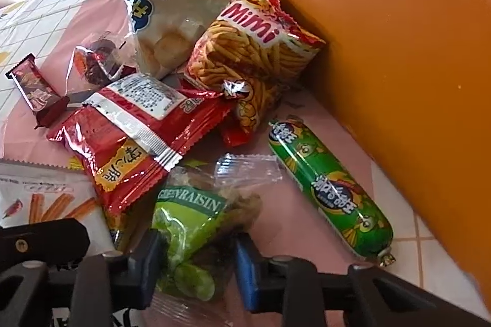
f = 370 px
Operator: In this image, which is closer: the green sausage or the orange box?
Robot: the orange box
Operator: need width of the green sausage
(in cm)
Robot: 2.2 cm
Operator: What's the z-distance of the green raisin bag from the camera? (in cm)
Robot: 13.1 cm
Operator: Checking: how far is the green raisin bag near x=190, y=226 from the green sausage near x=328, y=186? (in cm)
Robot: 7.0 cm
